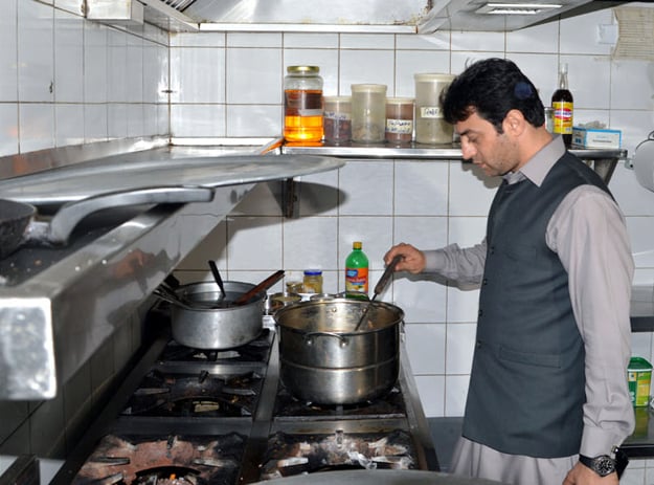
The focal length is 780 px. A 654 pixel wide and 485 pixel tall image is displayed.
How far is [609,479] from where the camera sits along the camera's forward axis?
1600 millimetres

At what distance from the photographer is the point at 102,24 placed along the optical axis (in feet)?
6.25

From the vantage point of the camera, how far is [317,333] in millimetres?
1763

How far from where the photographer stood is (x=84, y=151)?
69.2 inches

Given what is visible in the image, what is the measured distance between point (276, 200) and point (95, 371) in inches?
42.3

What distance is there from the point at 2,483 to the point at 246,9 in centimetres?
203

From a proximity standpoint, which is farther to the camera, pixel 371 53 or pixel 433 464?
pixel 371 53

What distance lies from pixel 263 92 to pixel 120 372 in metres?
1.14

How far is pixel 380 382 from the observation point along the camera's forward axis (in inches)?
73.1

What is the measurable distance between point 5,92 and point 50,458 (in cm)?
79

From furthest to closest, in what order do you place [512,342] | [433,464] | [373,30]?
[373,30] → [512,342] → [433,464]

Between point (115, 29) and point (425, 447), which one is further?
point (115, 29)

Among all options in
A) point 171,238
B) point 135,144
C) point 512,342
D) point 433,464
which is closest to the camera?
point 171,238

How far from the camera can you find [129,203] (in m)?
0.50

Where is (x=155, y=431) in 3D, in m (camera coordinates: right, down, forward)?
(-0.38, 0.41, 1.71)

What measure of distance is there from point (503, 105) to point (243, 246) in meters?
1.33

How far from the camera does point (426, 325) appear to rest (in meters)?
2.96

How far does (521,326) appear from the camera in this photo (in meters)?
1.83

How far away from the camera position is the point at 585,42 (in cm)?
285

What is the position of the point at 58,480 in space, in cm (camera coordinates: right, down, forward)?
(-51, 45, 148)

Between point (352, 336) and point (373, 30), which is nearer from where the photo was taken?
point (352, 336)

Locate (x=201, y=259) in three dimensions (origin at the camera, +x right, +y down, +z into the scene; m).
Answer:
(-0.46, 0.06, 2.85)

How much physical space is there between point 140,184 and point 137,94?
1832mm
